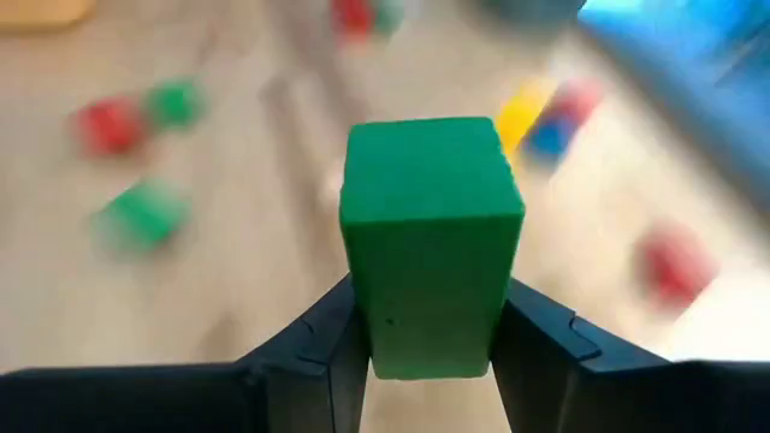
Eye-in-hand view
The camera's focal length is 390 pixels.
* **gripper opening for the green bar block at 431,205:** 1 inch.
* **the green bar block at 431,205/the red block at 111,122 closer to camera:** The green bar block.
